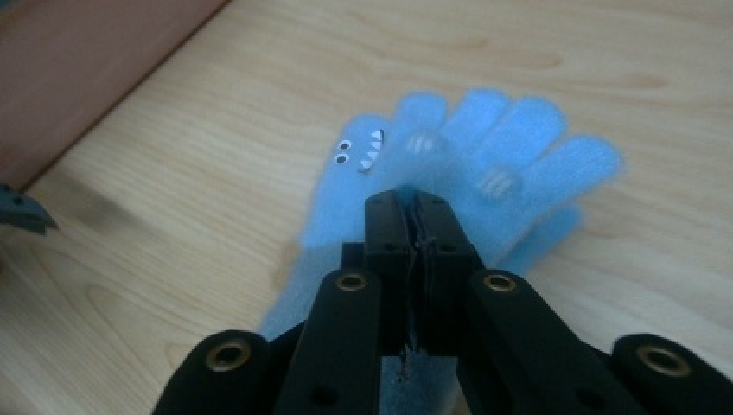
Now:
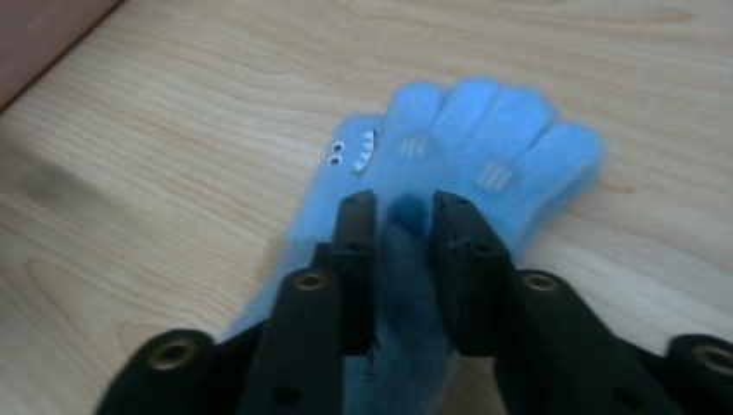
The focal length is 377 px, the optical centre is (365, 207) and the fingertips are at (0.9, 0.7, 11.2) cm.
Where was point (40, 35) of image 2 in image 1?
[101, 88]
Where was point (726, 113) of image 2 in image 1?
[693, 169]
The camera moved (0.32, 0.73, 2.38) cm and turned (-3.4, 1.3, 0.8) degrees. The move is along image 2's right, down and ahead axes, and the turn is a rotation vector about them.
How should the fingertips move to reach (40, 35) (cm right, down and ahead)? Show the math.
In image 1: (101, 88)
Lens distortion: small
Corrected for the turn = (101, 88) rotated by (3.4, -1.3, -0.8) degrees = (80, 65)
Parallax in x = 80 − 40 = 40 px
Pixels from centre = 80 − 365 = -285 px
Depth = (focal length × move right − pixels from centre × move ahead) ÷ parallax = (377 × 0.32 − (-285) × 2.38) ÷ 40 = (120.64 − (-678.3)) ÷ 40 = 798.94 ÷ 40 = 20.0 cm
Right of the camera ≈ -17.4 cm
Down from the camera ≈ -9.2 cm
From the fingertips = (right, down, depth) − fingertips = (-17.4, -9.2, 20.0) − (0.9, 0.7, 11.2) = (-18.3, -9.9, 8.8) cm
Between the fingers? no
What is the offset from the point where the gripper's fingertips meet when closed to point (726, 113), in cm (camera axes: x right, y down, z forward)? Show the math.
In image 1: (693, 169)
Lens distortion: small
Corrected for the turn = (693, 169) rotated by (3.4, -1.3, -0.8) degrees = (680, 143)
Parallax in x = 680 − 726 = -46 px
Pixels from centre = 680 − 365 = 315 px
Depth = (focal length × move right − pixels from centre × move ahead) ÷ parallax = (377 × 0.32 − 315 × 2.38) ÷ (-46) = (120.64 − 749.7) ÷ (-46) = -629.06 ÷ (-46) = 13.7 cm
Right of the camera = (x − centre x) × depth ÷ focal length = (726 − 365) × 13.7 ÷ 377 = 13.1 cm
Down from the camera = (y − centre y) × depth ÷ focal length = (113 − 207) × 13.7 ÷ 377 = -3.4 cm
From the fingertips = (right, down, depth) − fingertips = (13.1, -3.4, 13.7) − (0.9, 0.7, 11.2) = (12.2, -4.1, 2.5) cm
Between the fingers? no
